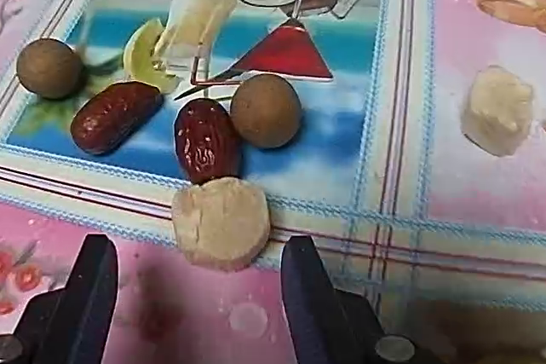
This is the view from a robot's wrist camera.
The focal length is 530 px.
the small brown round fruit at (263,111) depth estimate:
149 millimeters
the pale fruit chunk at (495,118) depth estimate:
136 millimeters
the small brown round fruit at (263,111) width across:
20 millimeters
